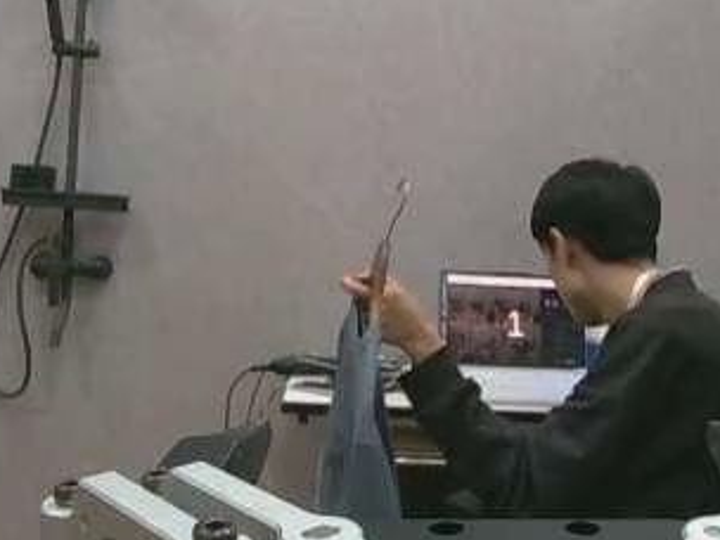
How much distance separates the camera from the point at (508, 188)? 2.36 m
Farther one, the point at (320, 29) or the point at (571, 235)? the point at (320, 29)
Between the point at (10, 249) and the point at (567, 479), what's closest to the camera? the point at (567, 479)
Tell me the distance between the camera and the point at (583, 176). 1.41 m
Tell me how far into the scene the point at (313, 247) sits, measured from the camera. 2.37 m
